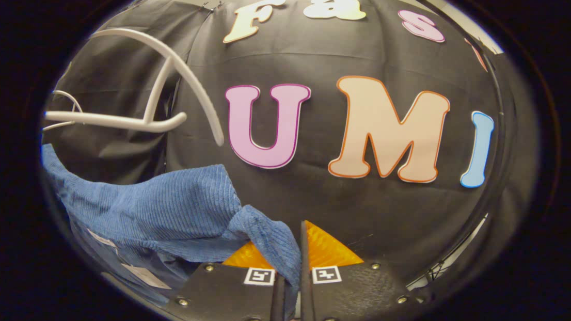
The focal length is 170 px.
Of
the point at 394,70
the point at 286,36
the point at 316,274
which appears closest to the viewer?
the point at 316,274

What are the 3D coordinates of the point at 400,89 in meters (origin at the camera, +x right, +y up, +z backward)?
(0.316, 0.222, -0.331)

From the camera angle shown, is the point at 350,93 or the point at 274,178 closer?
the point at 350,93

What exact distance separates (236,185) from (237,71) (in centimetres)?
45.8

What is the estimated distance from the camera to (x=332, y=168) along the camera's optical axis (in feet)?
1.451

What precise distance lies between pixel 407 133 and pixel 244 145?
19.36 inches

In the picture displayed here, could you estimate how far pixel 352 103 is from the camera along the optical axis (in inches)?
14.81

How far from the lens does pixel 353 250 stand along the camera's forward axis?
0.464m

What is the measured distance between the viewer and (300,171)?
1.562 ft

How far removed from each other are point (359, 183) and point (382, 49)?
47.8 centimetres

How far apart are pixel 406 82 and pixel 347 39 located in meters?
0.233

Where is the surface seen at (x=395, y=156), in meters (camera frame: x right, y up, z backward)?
(0.299, 0.010, -0.377)

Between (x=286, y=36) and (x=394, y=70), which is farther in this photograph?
(x=286, y=36)

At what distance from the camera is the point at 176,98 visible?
23.43 inches

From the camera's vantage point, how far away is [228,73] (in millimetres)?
500

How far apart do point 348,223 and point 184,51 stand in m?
1.087

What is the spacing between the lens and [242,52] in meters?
0.471

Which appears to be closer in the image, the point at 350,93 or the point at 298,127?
the point at 350,93

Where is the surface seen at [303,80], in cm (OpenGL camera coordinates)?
(5.1, 26.0, -41.8)

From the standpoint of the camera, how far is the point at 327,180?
45.5 cm

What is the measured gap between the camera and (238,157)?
53.5cm

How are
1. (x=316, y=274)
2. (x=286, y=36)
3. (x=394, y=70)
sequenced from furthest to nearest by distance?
(x=286, y=36) > (x=394, y=70) > (x=316, y=274)

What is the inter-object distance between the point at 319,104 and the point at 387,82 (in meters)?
0.217
